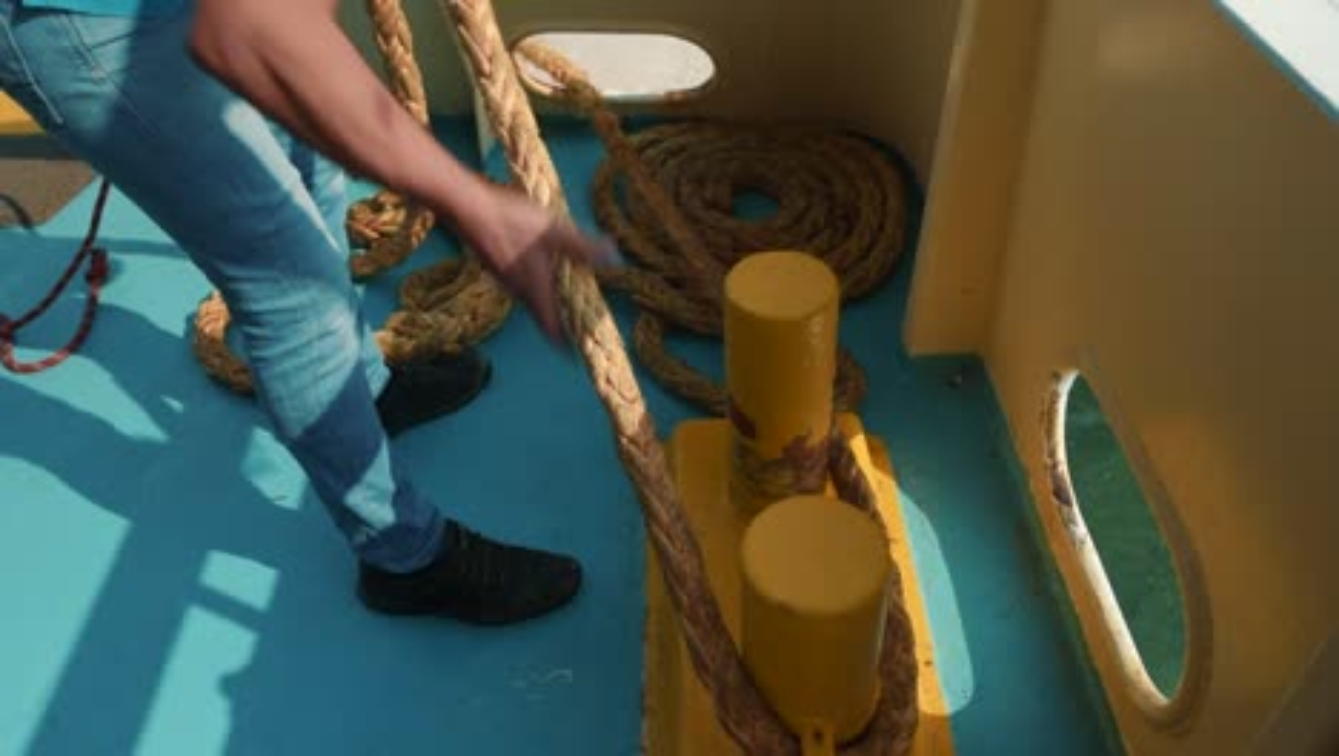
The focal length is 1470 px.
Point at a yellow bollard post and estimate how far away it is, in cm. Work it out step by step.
Position in the image: (779, 373)
Opposite edges: (771, 502), (785, 253)
Apparent size = sqrt((785 - 771)^2 + (502 - 253)^2) = 249 px
Physical size ≈ 27.4 cm
Depth = focal length * physical size / apparent size = 1470 * 27.4 / 249 = 161.8 cm
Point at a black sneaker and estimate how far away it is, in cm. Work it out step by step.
Position in the image: (473, 582)
Opposite edges: (359, 588), (579, 577)
Apparent size = sqrt((579 - 359)^2 + (588 - 577)^2) = 220 px
Physical size ≈ 27.6 cm
Depth = focal length * physical size / apparent size = 1470 * 27.6 / 220 = 184.4 cm
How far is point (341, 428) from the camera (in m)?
1.638
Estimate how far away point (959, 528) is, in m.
1.943
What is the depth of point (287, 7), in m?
1.181
